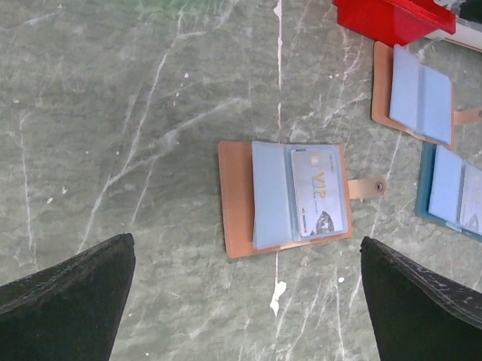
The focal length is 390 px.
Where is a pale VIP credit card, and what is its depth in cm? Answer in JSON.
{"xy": [315, 163], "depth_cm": 40.6}
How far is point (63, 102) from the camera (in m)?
0.299
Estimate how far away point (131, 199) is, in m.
0.320
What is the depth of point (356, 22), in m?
0.446
